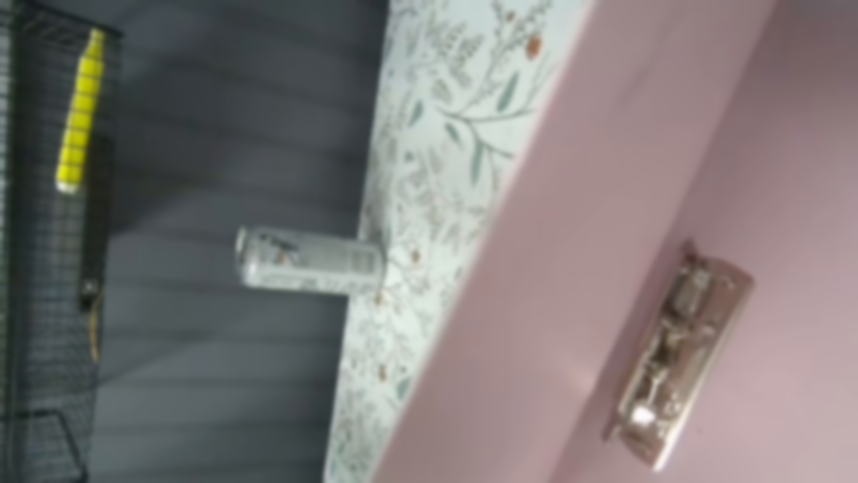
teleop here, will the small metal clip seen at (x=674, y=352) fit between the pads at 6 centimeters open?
Yes.
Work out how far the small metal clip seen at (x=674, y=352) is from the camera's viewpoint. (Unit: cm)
Roughly 24.5 centimeters.
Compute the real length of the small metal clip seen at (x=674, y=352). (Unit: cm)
Roughly 9.7 centimeters.
